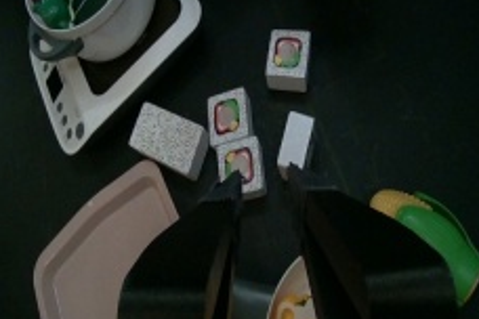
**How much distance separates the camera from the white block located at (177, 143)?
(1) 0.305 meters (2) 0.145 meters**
(1)

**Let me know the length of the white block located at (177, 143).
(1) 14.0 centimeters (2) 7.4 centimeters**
(2)

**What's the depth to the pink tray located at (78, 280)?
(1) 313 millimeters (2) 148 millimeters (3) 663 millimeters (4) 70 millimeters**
(1)

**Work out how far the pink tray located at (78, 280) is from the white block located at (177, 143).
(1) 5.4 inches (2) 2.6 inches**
(1)

